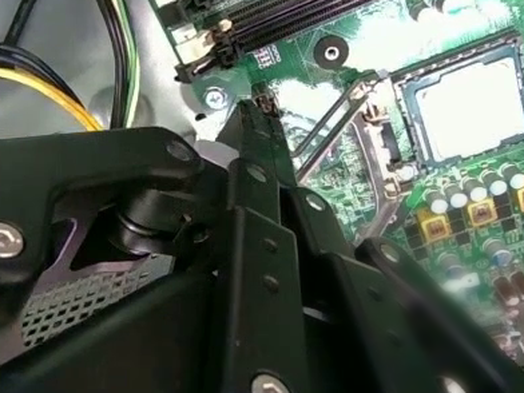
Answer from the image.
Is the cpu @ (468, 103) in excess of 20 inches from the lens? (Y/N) N.
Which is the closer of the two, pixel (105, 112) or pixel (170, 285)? Pixel (170, 285).
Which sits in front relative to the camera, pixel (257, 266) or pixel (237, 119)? Pixel (257, 266).
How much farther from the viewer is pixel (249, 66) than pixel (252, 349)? 4.5 inches.
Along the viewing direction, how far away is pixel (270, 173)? 5.0 inches.
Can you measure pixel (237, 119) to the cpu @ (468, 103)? 3.4 inches.
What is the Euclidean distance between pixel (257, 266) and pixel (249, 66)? 4.5 inches.
